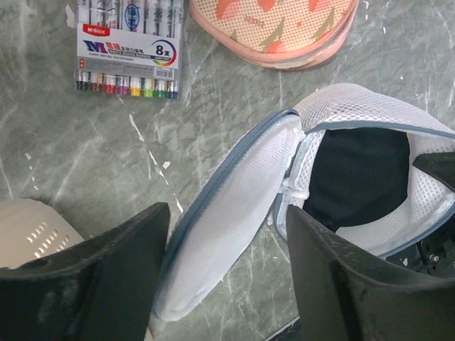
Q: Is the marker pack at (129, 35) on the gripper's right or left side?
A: left
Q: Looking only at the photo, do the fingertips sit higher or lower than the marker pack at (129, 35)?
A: lower
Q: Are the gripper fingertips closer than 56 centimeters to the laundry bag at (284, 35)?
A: yes
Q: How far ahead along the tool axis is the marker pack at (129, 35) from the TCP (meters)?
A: 0.206 meters
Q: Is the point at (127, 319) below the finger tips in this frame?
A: yes
